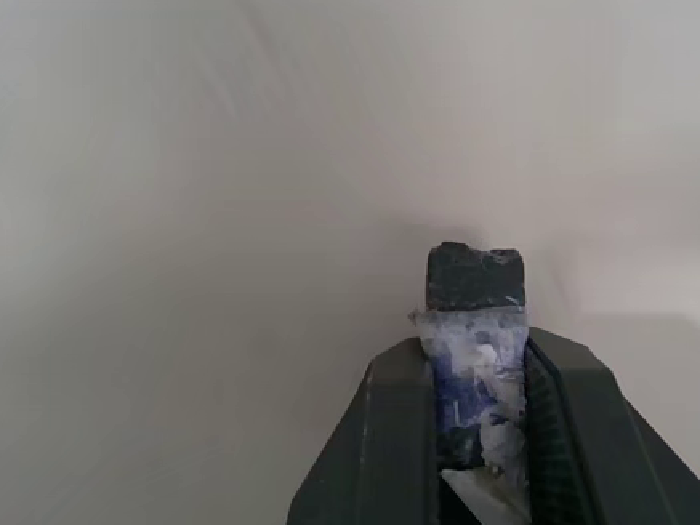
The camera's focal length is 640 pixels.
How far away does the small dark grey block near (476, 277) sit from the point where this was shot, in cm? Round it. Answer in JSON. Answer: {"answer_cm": 9}
